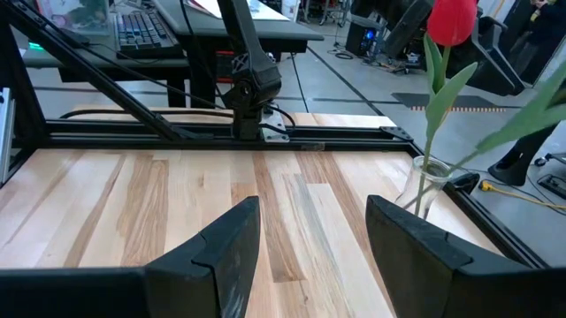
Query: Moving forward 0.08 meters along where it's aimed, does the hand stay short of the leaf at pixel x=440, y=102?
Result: yes
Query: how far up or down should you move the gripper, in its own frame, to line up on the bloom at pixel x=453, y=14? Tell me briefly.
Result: It's 8.5 centimeters up.
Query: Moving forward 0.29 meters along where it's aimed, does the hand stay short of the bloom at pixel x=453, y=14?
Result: no
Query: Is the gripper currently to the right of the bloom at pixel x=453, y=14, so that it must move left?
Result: no
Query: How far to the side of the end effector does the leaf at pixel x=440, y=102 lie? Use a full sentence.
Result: Seen from the wrist camera, the leaf at pixel x=440, y=102 is offset from the fingertips by 12.9 centimeters to the right.
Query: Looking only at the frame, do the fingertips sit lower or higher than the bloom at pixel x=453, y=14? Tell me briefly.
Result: The fingertips are lower in the frame.
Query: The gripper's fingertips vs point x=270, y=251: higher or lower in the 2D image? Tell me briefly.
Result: In the 2D image, the gripper's fingertips appear higher than point x=270, y=251.
